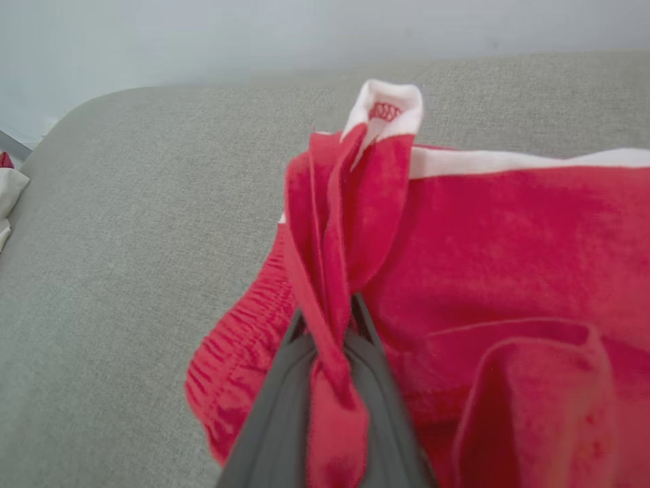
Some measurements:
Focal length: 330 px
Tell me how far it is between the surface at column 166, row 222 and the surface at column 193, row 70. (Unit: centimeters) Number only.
40.8
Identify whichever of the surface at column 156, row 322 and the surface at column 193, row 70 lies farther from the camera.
surface at column 193, row 70
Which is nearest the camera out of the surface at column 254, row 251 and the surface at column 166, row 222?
surface at column 254, row 251
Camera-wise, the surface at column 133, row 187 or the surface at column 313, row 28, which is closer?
surface at column 133, row 187
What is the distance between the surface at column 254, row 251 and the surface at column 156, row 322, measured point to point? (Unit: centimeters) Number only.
7.3
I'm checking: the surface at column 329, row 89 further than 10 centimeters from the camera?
Yep
